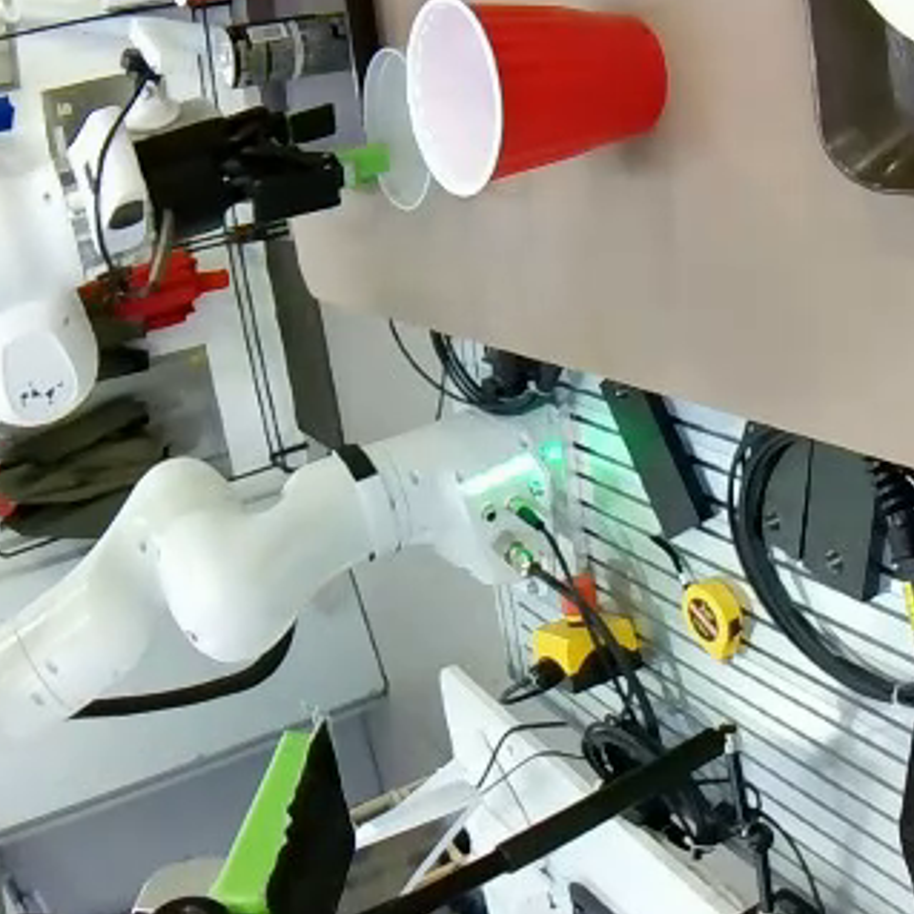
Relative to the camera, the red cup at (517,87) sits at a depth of 43.8cm.
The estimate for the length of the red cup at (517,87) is 12.9cm.
